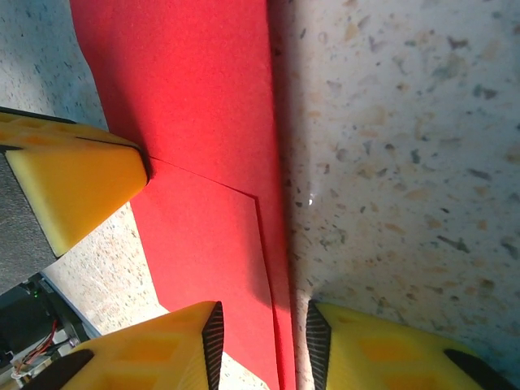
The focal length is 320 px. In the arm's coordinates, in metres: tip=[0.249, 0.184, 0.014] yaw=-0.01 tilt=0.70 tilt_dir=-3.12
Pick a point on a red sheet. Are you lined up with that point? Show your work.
Red sheet: at (181, 68)
Going straight down, the gripper lands at: (280, 302)
Gap right in the image ≈ -0.034 m
Gap up in the image ≈ 0.066 m
Image right, in the arm's axes = (cos(yaw), sin(yaw)) = (cos(-0.01), sin(-0.01)) = (1.000, -0.010)
Image up, in the arm's axes = (-sin(yaw), cos(yaw)) = (0.010, 1.000)
Move = gap right · image right + gap up · image up = -0.034 · (1.000, -0.010) + 0.066 · (0.010, 1.000) = (-0.033, 0.066) m
Target = tip + move = (0.249, 0.184) + (-0.033, 0.066) = (0.216, 0.250) m
Length of the move = √((-0.033)² + 0.066²) = 0.074 m
Lined up (within 0.02 m)? 0.074 ≥ 0.02, so no
